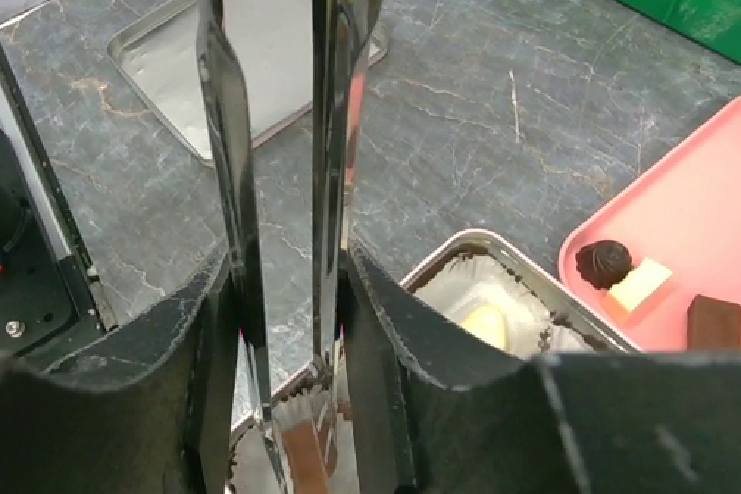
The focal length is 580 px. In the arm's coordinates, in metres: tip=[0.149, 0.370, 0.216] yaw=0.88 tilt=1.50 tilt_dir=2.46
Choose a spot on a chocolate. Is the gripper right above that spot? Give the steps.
Chocolate: pixel (603, 260)
Where the gripper would land: (291, 253)
Gap right in the image ≈ 0.151 m
Gap up in the image ≈ 0.079 m
Image right, in the arm's axes = (cos(yaw), sin(yaw)) = (cos(0.88), sin(0.88)) = (0.637, 0.771)
Image up, in the arm's axes = (-sin(yaw), cos(yaw)) = (-0.771, 0.637)
Move = gap right × image right + gap up × image up = 0.151 × (0.637, 0.771) + 0.079 × (-0.771, 0.637) = (0.035, 0.167) m
Target = tip + move = (0.149, 0.370) + (0.035, 0.167) = (0.184, 0.537) m
Distance to move = √(0.035² + 0.167²) = 0.171 m
Lined up (within 0.02 m)? 0.171 ≥ 0.02, so no
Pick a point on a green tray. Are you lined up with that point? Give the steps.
Green tray: pixel (702, 2)
Where the gripper would land: (291, 253)
Gap right in the image ≈ 0.262 m
Gap up in the image ≈ 0.253 m
Image right, in the arm's axes = (cos(yaw), sin(yaw)) = (cos(0.88), sin(0.88)) = (0.637, 0.771)
Image up, in the arm's axes = (-sin(yaw), cos(yaw)) = (-0.771, 0.637)
Move = gap right × image right + gap up × image up = 0.262 × (0.637, 0.771) + 0.253 × (-0.771, 0.637) = (-0.028, 0.363) m
Target = tip + move = (0.149, 0.370) + (-0.028, 0.363) = (0.121, 0.733) m
Distance to move = √((-0.028)² + 0.363²) = 0.364 m
Lined up (within 0.02 m)? 0.364 ≥ 0.02, so no
